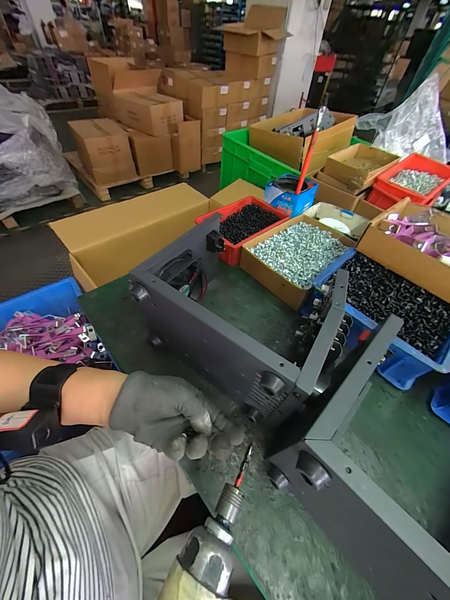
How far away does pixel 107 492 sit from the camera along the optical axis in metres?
0.354

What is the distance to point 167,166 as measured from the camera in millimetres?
2362

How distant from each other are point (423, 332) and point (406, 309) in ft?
0.136

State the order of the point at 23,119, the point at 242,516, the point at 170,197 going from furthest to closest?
the point at 23,119 → the point at 170,197 → the point at 242,516

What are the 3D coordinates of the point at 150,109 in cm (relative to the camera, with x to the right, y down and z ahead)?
(-68.4, -174.8, 215.2)

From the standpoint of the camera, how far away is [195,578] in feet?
0.493

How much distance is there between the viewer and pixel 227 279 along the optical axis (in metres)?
0.494

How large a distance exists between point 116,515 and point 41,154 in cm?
231.0

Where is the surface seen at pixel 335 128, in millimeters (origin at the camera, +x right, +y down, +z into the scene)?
(488, -761, 1039)

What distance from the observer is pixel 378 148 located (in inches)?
29.06

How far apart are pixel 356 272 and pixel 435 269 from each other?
4.29 inches

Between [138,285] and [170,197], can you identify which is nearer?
[138,285]

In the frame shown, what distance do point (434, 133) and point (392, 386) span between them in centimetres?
87.1

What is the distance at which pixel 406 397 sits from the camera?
35.7 centimetres

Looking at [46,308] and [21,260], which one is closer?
[46,308]

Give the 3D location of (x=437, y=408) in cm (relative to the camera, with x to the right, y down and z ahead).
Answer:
(30.9, 15.8, 34.0)

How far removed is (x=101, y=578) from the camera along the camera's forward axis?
259 millimetres

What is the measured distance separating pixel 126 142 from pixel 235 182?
1.805 metres

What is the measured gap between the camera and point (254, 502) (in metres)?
0.265

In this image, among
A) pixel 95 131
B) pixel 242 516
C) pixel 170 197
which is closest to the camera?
pixel 242 516

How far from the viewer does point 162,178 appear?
2393 mm

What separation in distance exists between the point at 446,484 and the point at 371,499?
0.249 metres
